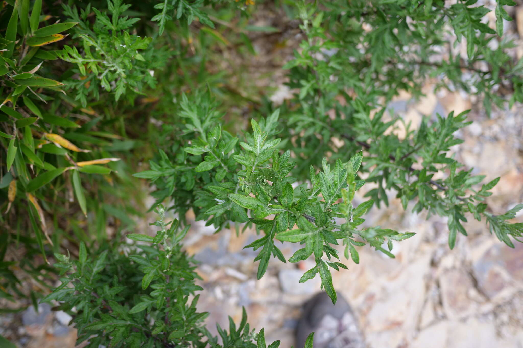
How far does the gray rock at pixel (295, 284) lie from the point of view of this shot? Roughly is fine.
=> The camera depth at the gray rock at pixel (295, 284) is 94 cm.
How far off is the bamboo leaf at pixel (79, 191) from whoever took this picture? Roughly is fine.
=> From the viewpoint of this photo, the bamboo leaf at pixel (79, 191) is 58 cm away.
Now determine: the yellowing leaf at pixel (39, 215) or the serrated leaf at pixel (327, 281), which is farther from the camera?
=> Of the yellowing leaf at pixel (39, 215) and the serrated leaf at pixel (327, 281), the camera is farther from the yellowing leaf.
Can you estimate how long the gray rock at pixel (295, 284) is? Roughly is fine.
=> The physical length of the gray rock at pixel (295, 284) comes to roughly 10 cm.
In the real world, how wide is the gray rock at pixel (295, 284)? Roughly is fine.
=> The real width of the gray rock at pixel (295, 284) is roughly 6 cm.
Along the viewing direction, how far away is the green leaf at pixel (11, 33)? Roughly is fine.
=> The green leaf at pixel (11, 33) sits 48 cm from the camera.
